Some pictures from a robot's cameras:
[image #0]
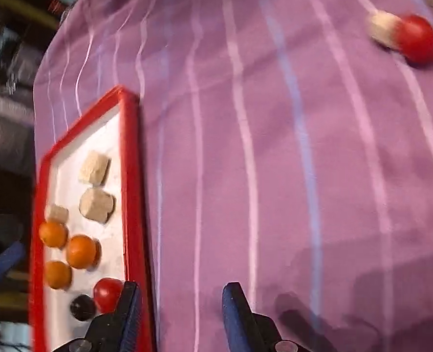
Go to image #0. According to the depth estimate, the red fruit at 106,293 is 228 mm from the camera.
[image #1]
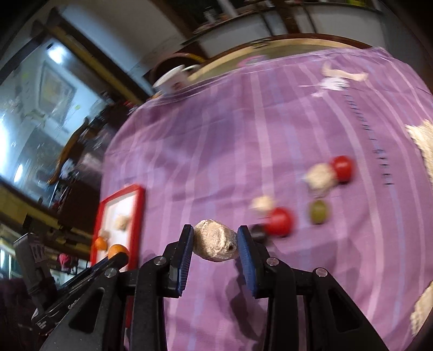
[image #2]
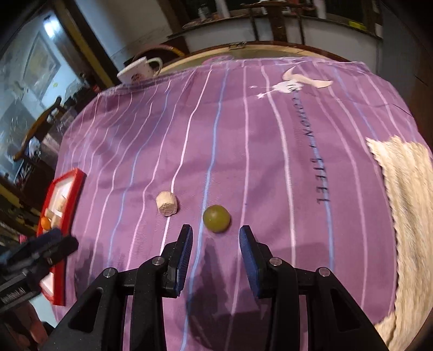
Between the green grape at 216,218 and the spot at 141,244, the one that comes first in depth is the green grape at 216,218.
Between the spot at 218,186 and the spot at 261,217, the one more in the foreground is the spot at 261,217.
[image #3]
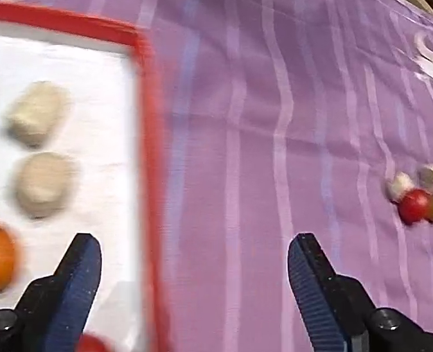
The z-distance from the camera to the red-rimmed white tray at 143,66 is 263 mm.
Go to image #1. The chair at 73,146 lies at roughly 625 mm from the camera.
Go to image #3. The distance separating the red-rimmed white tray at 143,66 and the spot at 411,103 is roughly 343 mm.
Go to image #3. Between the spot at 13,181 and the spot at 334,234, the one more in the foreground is the spot at 13,181.
